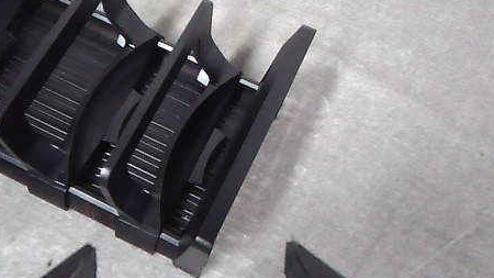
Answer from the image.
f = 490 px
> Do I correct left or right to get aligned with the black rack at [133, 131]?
left
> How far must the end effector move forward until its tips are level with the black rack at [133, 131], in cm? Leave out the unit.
9.3
